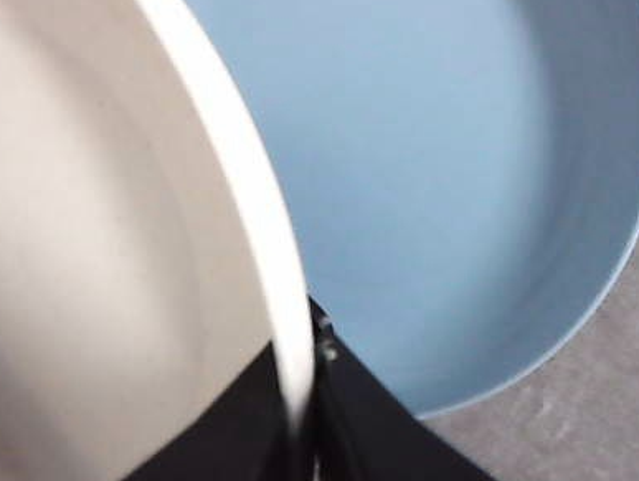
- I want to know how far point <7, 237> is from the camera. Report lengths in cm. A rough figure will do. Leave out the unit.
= 17
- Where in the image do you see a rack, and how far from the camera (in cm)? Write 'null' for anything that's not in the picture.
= null
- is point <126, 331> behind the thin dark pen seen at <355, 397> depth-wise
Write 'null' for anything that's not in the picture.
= null
